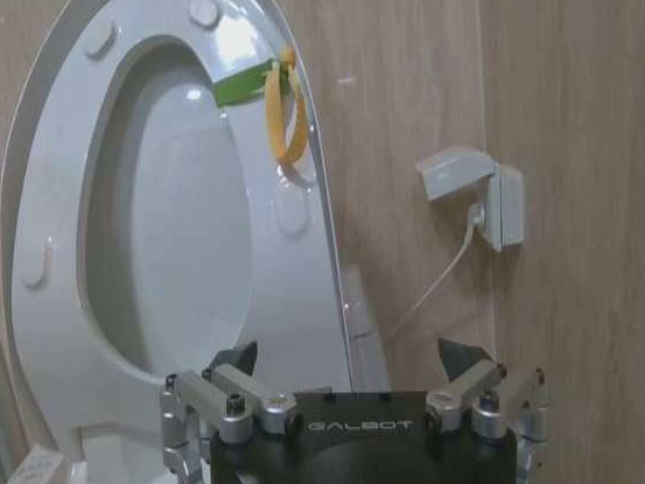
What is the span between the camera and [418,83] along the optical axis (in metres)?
0.71

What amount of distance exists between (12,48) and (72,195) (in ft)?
1.71

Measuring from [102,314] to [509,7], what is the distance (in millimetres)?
659

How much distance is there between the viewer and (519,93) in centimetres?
57.3

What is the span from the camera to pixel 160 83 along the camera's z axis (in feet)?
1.54

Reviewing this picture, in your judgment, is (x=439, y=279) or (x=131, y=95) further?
(x=439, y=279)

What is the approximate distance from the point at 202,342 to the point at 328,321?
0.19 meters

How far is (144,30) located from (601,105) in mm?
522

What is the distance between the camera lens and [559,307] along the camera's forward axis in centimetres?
53.3

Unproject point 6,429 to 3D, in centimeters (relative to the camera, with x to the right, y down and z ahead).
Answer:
(-71.3, 31.9, 87.8)

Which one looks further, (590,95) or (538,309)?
(538,309)

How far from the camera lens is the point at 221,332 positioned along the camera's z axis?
492 millimetres

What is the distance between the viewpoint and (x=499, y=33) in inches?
24.33

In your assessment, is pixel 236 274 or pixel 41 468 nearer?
pixel 236 274

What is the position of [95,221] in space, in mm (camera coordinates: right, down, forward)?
(-266, -18, 450)

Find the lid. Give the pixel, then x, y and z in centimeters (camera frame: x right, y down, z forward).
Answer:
(174, 232), at (-18.5, -0.9, 48.1)

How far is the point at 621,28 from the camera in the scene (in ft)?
1.22

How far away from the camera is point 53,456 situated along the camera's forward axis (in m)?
0.54
